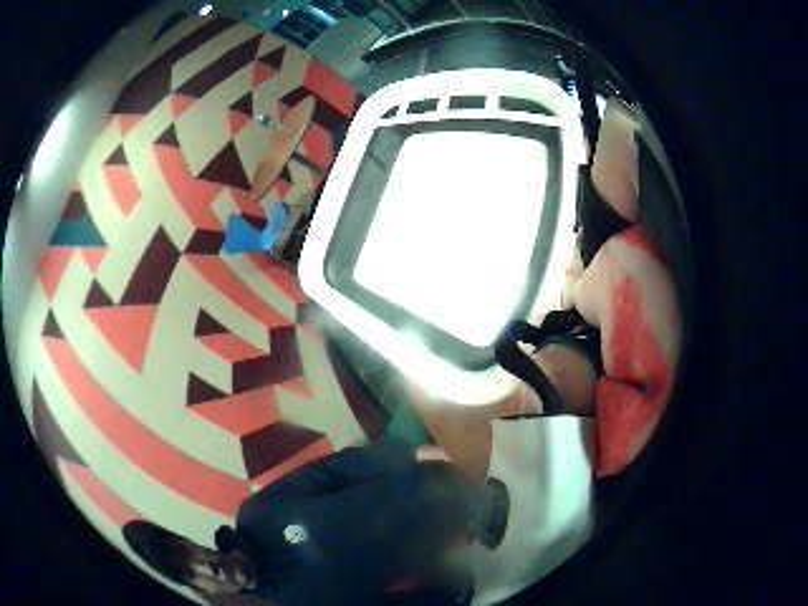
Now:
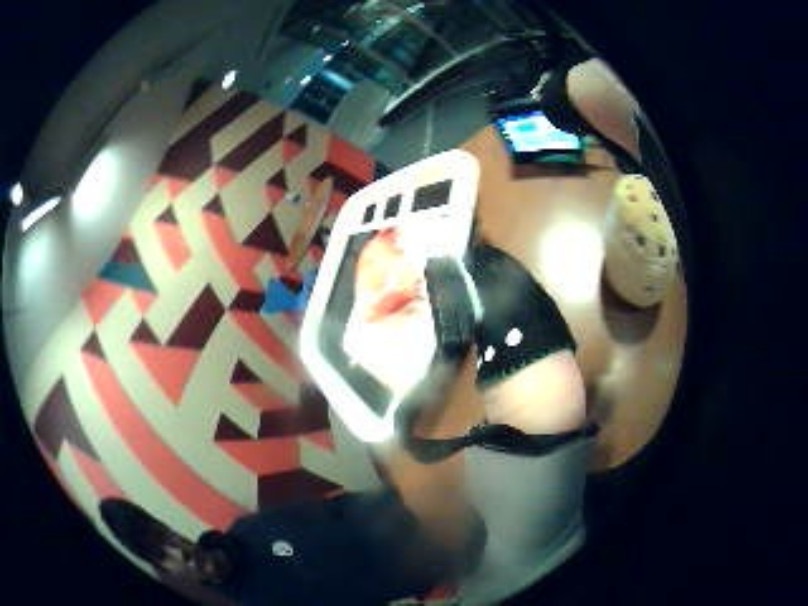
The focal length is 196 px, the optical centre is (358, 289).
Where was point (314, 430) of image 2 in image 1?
[289, 376]
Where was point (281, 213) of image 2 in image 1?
[243, 140]
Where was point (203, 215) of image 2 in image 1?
[154, 150]
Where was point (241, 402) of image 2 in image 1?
[209, 357]
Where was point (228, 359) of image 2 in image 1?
[189, 310]
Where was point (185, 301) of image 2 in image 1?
[136, 250]
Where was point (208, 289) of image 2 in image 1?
[160, 232]
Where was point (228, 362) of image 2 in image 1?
[189, 313]
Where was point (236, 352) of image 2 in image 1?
[196, 301]
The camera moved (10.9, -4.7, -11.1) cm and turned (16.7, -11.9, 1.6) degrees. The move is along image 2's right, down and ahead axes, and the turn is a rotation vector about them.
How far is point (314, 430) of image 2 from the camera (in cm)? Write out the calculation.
Same point in image 1: (289, 376)
Lens distortion: too large to triangulate
Depth ≈ 130.6 cm
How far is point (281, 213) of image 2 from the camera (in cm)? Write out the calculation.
Same point in image 1: (243, 140)
Lens distortion: too large to triangulate
Depth ≈ 241.1 cm
